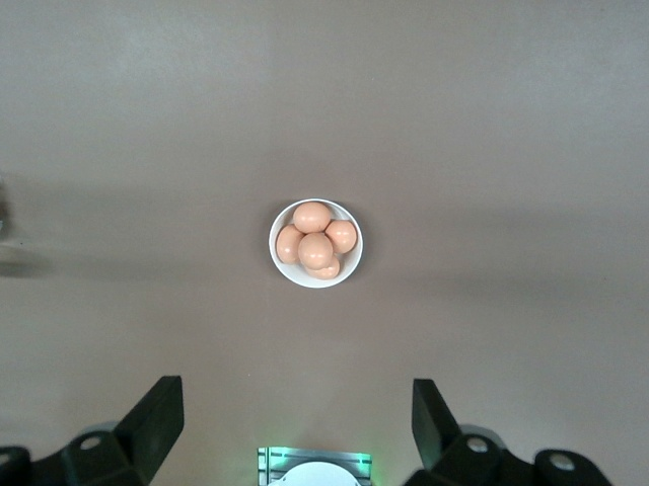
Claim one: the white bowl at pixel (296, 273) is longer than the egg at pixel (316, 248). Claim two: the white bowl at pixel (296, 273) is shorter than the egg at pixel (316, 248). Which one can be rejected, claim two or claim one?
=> claim two
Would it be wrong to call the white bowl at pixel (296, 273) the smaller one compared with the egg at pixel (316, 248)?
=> yes
